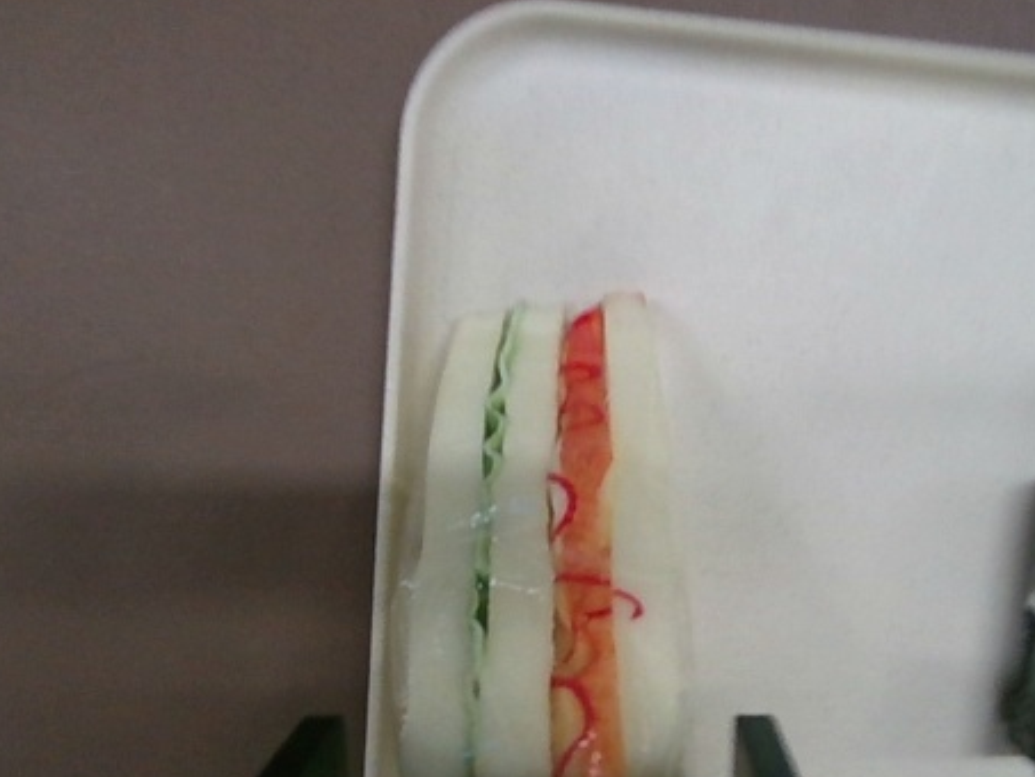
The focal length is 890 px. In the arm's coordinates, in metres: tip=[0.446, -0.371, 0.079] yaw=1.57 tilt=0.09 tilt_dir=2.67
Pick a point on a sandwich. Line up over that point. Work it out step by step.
Sandwich: pixel (544, 647)
Going straight down, the gripper lands at: (586, 736)
Offset right in the image ~ -0.007 m
Offset up in the image ~ 0.019 m
Image right, in the arm's axes = (cos(yaw), sin(yaw)) = (cos(1.57), sin(1.57)) = (0.001, 1.000)
Image up, in the arm's axes = (-sin(yaw), cos(yaw)) = (-1.000, 0.001)
Move = offset right * image right + offset up * image up = -0.007 * (0.001, 1.000) + 0.019 * (-1.000, 0.001) = (-0.019, -0.007) m
Goal = tip + move = (0.446, -0.371) + (-0.019, -0.007) = (0.427, -0.378) m
Distance to move = sqrt((-0.019)**2 + (-0.007)**2) = 0.02025 m
Lined up before moving (within 0.02 m)? 0.02025 >= 0.02, so no
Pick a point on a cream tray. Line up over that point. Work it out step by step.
Cream tray: pixel (876, 307)
Going straight down, the gripper lands at: (586, 736)
Offset right in the image ~ 0.074 m
Offset up in the image ~ 0.083 m
Image right, in the arm's axes = (cos(yaw), sin(yaw)) = (cos(1.57), sin(1.57)) = (0.001, 1.000)
Image up, in the arm's axes = (-sin(yaw), cos(yaw)) = (-1.000, 0.001)
Move = offset right * image right + offset up * image up = 0.074 * (0.001, 1.000) + 0.083 * (-1.000, 0.001) = (-0.083, 0.074) m
Goal = tip + move = (0.446, -0.371) + (-0.083, 0.074) = (0.363, -0.297) m
Distance to move = sqrt((-0.083)**2 + 0.074**2) = 0.111 m
Lined up before moving (within 0.02 m)? 0.111 >= 0.02, so no
